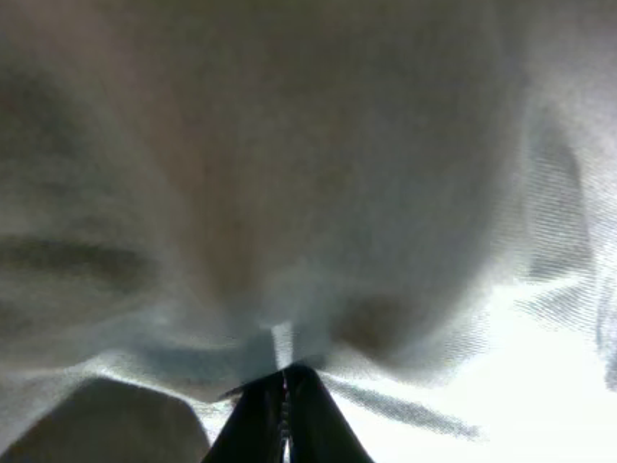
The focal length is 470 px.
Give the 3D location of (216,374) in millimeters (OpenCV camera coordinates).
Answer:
(-18, 28, 92)

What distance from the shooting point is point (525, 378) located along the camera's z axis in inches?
4.59

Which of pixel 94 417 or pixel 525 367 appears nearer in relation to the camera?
pixel 94 417

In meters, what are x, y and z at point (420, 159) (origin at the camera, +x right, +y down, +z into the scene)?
(0.018, -0.012, 0.077)

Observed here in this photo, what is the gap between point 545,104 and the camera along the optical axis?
0.078 m

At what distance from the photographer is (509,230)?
0.087 metres

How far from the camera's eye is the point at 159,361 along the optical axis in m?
0.087

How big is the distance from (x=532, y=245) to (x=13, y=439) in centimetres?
10.7

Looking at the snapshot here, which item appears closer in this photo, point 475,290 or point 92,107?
point 92,107

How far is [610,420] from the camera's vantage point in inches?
5.40

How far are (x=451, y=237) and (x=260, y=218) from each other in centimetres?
3.5

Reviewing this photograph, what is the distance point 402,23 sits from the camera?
0.214ft

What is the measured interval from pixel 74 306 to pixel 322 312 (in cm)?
4.4

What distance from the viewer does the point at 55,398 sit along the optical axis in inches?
3.42

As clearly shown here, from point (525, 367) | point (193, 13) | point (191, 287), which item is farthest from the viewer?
point (525, 367)

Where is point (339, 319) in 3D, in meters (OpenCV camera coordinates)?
(0.006, 0.017, 0.091)

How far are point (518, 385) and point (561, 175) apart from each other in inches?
2.31

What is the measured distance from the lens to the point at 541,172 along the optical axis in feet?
0.275

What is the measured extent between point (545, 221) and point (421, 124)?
0.108ft

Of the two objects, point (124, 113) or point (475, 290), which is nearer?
point (124, 113)

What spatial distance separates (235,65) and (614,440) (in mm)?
156

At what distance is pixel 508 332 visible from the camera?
4.06 inches

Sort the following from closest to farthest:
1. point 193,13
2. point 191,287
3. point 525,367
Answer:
point 193,13
point 191,287
point 525,367
